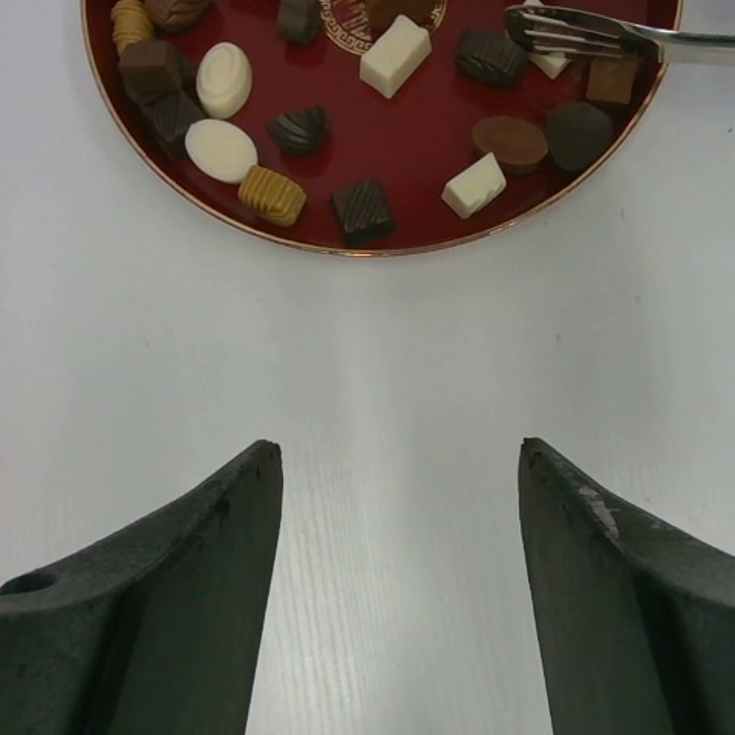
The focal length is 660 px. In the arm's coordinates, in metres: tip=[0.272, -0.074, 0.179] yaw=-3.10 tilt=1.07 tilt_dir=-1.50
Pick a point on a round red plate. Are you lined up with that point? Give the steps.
Round red plate: pixel (398, 138)
Spot straight below the gripper: (423, 476)
Error right in the image ≈ -0.010 m
Error up in the image ≈ 0.170 m
Image right, in the arm's axes = (cos(yaw), sin(yaw)) = (cos(-3.10), sin(-3.10)) = (-0.999, -0.042)
Image up, in the arm's axes = (-sin(yaw), cos(yaw)) = (0.042, -0.999)
Move = error right · image right + error up · image up = -0.010 · (-0.999, -0.042) + 0.170 · (0.042, -0.999) = (0.017, -0.169) m
Goal = tip + move = (0.272, -0.074) + (0.017, -0.169) = (0.289, -0.243) m
Distance to move = √(0.017² + (-0.169)²) = 0.170 m
Lined up (within 0.02 m)? 0.170 ≥ 0.02, so no
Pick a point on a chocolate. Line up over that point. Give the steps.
Chocolate: pixel (579, 126)
Spot straight below the gripper: (423, 476)
Error right in the image ≈ 0.077 m
Error up in the image ≈ 0.164 m
Image right, in the arm's axes = (cos(yaw), sin(yaw)) = (cos(-3.10), sin(-3.10)) = (-0.999, -0.042)
Image up, in the arm's axes = (-sin(yaw), cos(yaw)) = (0.042, -0.999)
Move = error right · image right + error up · image up = 0.077 · (-0.999, -0.042) + 0.164 · (0.042, -0.999) = (-0.070, -0.167) m
Goal = tip + move = (0.272, -0.074) + (-0.070, -0.167) = (0.202, -0.241) m
Distance to move = √((-0.070)² + (-0.167)²) = 0.181 m
Already lined up (within 0.02 m)? 0.181 ≥ 0.02, so no
